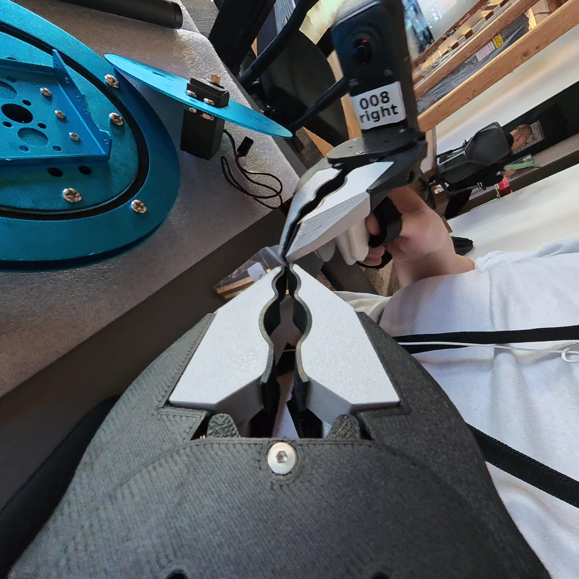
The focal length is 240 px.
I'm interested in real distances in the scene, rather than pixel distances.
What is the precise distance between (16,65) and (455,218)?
416.1 cm

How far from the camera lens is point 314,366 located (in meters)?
0.074

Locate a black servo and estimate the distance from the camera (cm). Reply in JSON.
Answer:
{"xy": [202, 131], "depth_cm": 15.6}

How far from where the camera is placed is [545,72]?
14.053ft

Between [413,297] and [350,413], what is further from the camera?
[413,297]

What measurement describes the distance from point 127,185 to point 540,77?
23.542ft

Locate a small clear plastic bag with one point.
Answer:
(250, 272)

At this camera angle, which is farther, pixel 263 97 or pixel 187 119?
pixel 263 97

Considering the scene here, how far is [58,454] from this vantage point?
94mm

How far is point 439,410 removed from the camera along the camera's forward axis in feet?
0.205

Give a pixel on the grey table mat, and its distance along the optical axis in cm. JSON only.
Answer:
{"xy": [94, 297], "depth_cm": 12.0}

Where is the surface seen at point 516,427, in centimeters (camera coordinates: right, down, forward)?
(13.0, 7.9, 13.9)

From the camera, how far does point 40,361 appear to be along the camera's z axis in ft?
0.334

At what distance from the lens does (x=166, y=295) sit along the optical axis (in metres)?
0.144

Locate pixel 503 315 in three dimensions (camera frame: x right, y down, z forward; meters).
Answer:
(0.156, 0.019, 0.177)

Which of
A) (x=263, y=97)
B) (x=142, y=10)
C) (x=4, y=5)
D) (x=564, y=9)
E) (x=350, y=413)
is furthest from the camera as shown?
(x=564, y=9)

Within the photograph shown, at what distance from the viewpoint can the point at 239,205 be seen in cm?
20.1

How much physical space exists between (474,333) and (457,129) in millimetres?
6588

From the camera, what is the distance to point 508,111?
14.109 feet

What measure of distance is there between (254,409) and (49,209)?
4.20 inches

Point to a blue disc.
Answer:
[250,120]
